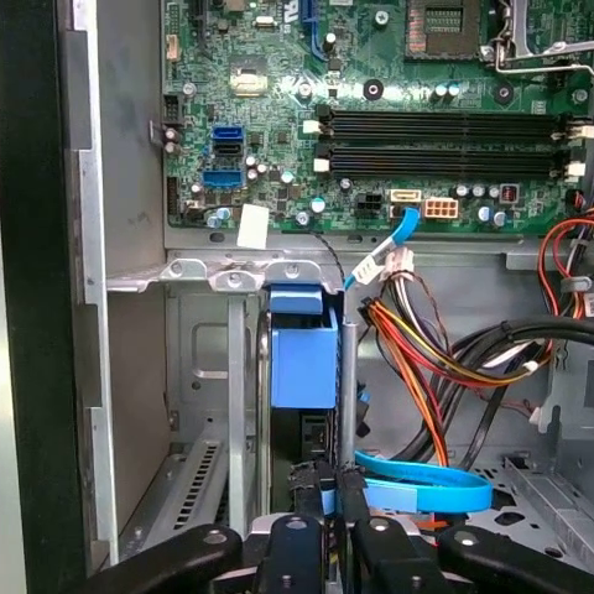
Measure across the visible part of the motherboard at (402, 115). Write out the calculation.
Actual size ≈ 23.8 cm
Opposite edges: (162, 113), (587, 118)
Apparent size = √((587 − 162)² + (118 − 113)²) = 425 px
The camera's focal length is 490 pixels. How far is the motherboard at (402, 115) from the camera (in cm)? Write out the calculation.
Depth = focal length × actual size ÷ apparent size = 490 × 23.8 ÷ 425 = 27.4 cm
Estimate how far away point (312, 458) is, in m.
0.166
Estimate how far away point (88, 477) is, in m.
0.150
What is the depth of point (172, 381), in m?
0.315
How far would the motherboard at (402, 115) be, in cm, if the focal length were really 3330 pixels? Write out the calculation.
Depth = focal length × actual size ÷ apparent size = 3330 × 23.8 ÷ 425 = 186.5 cm
